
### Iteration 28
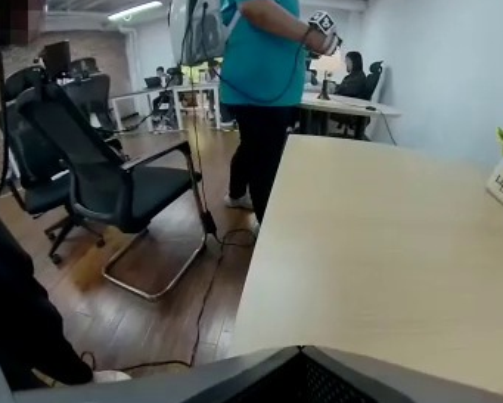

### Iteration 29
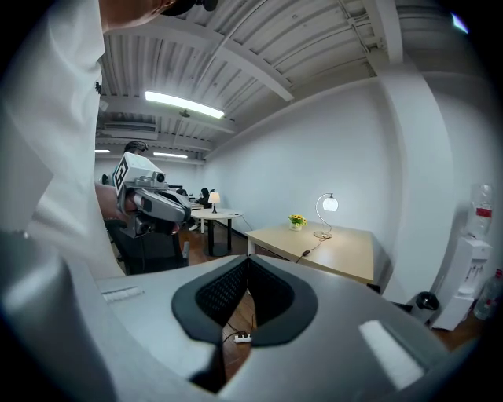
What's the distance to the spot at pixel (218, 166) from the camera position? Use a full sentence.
From the lens, the spot at pixel (218, 166) is about 3.769 m away.

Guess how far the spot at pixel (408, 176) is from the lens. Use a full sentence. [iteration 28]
The estimated depth of the spot at pixel (408, 176) from the camera is 0.341 m.

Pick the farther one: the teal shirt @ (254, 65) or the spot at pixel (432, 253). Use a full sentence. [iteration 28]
Given the teal shirt @ (254, 65) and the spot at pixel (432, 253), the farther one from the lens is the teal shirt @ (254, 65).

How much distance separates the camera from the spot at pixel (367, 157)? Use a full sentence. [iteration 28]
Relative to the camera, the spot at pixel (367, 157) sits at a depth of 0.421 m.

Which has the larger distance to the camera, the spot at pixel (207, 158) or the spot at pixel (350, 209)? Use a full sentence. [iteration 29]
Between the spot at pixel (207, 158) and the spot at pixel (350, 209), the one lying at greater depth is the spot at pixel (207, 158).

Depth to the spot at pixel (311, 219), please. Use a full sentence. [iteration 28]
The camera sees the spot at pixel (311, 219) at a depth of 0.243 m.

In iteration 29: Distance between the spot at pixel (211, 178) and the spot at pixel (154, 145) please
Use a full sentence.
distance from the spot at pixel (211, 178) to the spot at pixel (154, 145) is roughly 2.847 m

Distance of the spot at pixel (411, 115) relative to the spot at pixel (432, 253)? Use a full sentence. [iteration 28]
The Euclidean distance from the spot at pixel (432, 253) to the spot at pixel (411, 115) measures 2.031 m.

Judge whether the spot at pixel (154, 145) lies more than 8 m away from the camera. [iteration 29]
no

